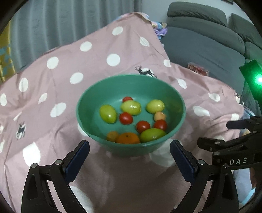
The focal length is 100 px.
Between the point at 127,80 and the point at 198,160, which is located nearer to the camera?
the point at 198,160

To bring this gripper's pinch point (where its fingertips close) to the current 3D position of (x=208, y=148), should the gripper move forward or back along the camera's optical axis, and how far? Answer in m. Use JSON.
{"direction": "back", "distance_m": 0.033}

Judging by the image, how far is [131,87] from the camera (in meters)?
0.27

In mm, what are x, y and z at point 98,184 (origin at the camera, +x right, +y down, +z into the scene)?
(-52, 121, 129)

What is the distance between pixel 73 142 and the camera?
0.18m

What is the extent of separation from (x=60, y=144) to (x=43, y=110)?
0.763ft

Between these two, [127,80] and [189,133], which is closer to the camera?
[189,133]

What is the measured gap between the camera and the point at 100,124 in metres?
0.22

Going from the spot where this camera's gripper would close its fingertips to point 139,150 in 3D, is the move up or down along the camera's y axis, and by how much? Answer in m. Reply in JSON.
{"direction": "down", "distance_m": 0.019}

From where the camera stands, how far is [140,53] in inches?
17.53

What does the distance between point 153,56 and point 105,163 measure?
50.0 centimetres

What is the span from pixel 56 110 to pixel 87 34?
0.85 meters

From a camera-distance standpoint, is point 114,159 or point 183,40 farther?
point 183,40

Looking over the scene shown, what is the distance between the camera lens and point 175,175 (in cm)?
13.1

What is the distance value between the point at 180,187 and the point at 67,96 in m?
0.43

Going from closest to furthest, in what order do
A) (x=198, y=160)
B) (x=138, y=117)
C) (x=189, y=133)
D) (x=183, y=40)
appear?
(x=198, y=160), (x=189, y=133), (x=138, y=117), (x=183, y=40)

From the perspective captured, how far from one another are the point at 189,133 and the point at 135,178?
15.0cm

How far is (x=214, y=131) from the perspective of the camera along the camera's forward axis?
193mm

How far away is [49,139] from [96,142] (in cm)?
11.6

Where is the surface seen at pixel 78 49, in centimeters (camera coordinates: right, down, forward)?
(-27.8, -33.1, 41.0)

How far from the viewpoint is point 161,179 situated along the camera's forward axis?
0.13 m

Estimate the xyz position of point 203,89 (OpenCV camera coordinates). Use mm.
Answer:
(367, -113, 399)

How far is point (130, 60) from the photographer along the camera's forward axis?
0.45 metres

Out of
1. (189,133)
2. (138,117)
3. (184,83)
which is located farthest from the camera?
(184,83)

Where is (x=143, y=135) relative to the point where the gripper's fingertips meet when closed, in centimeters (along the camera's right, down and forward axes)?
(2.5, 0.8, 4.8)

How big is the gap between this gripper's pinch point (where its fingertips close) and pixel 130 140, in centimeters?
3.4

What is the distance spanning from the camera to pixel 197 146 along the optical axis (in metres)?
0.17
